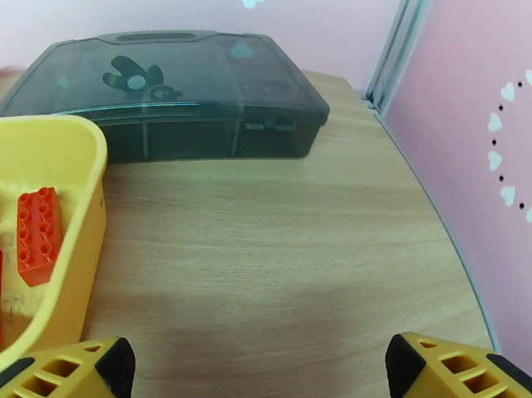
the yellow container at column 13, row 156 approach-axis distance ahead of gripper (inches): 4
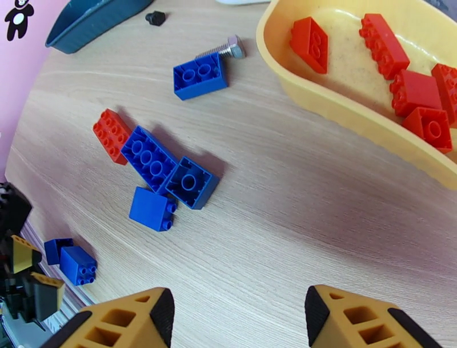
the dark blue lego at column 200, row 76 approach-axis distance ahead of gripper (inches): 7
